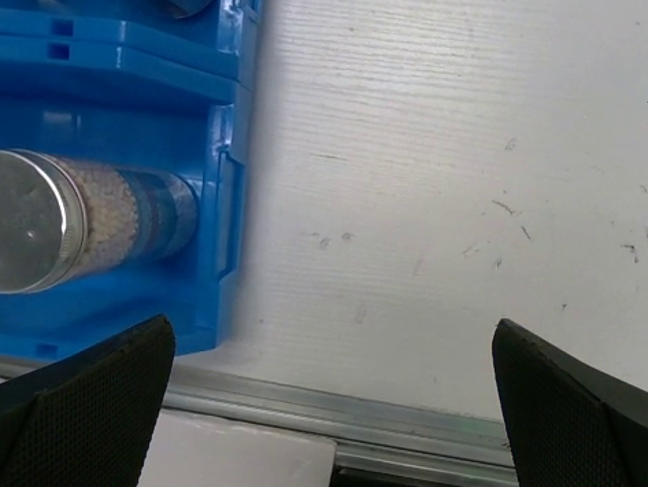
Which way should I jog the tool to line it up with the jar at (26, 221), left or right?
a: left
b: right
a

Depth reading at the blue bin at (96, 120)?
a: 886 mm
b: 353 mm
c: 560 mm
b

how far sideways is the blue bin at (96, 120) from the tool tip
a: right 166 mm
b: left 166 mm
b

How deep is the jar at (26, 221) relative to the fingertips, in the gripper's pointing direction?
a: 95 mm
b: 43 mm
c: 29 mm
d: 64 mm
d

